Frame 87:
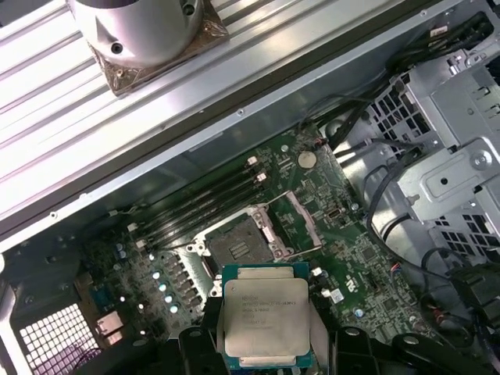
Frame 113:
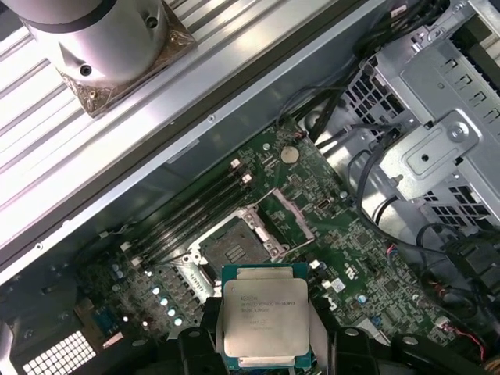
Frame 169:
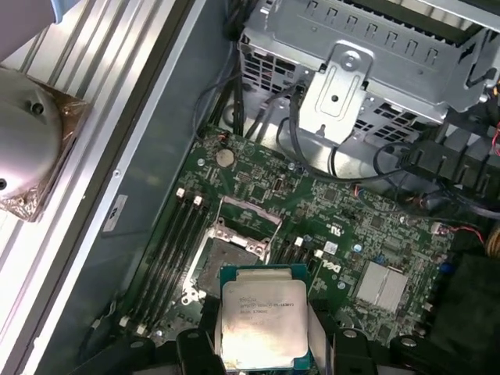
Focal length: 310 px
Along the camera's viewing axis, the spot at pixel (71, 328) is 25 cm out.
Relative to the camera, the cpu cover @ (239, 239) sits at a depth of 33 cm.
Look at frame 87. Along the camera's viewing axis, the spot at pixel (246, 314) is 15 cm out.
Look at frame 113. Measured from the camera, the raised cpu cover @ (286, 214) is 34 cm away.
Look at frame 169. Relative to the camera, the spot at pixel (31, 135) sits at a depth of 33 cm.
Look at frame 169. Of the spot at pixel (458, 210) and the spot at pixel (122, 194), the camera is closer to the spot at pixel (122, 194).
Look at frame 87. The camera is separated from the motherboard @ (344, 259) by 34 cm.
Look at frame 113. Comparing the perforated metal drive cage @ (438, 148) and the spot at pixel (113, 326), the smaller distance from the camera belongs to the perforated metal drive cage @ (438, 148).
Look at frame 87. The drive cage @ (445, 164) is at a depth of 26 cm.
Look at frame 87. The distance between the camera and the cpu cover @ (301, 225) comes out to 34 cm.
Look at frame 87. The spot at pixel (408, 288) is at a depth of 33 cm.
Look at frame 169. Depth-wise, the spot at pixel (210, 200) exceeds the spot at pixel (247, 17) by 6 cm.
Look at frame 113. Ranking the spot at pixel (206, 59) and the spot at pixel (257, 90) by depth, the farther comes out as the spot at pixel (206, 59).
